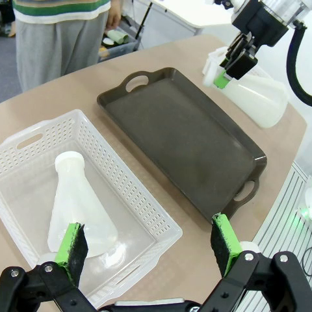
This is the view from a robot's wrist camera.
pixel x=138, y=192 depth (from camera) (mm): 380
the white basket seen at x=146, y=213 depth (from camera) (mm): 393
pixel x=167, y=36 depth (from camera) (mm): 1828
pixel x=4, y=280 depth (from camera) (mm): 73
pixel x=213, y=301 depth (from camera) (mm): 70
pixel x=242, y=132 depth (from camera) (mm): 605
